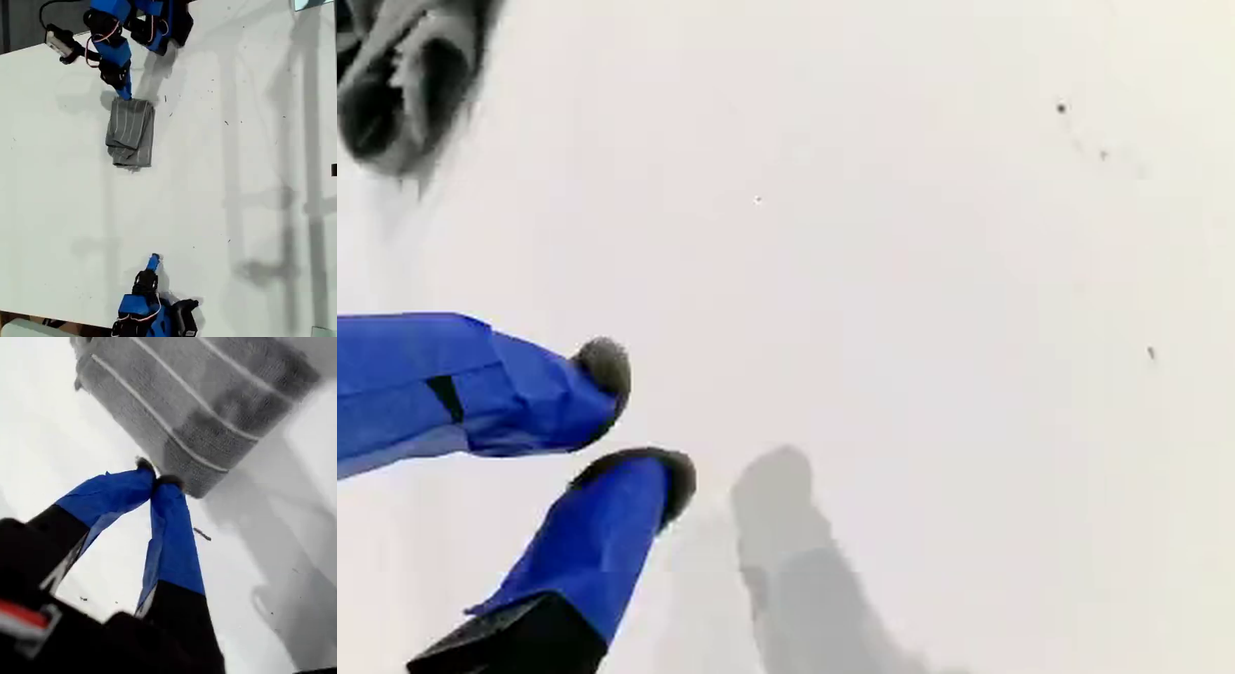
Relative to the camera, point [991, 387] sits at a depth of 0.136 meters.
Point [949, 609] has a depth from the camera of 0.134 meters.
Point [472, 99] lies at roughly 0.333 meters from the camera.
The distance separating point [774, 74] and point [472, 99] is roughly 0.183 meters.
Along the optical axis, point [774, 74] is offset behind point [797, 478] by 0.029 meters.
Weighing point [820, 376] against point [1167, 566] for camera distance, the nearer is point [1167, 566].
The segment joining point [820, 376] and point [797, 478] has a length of 0.018 meters.
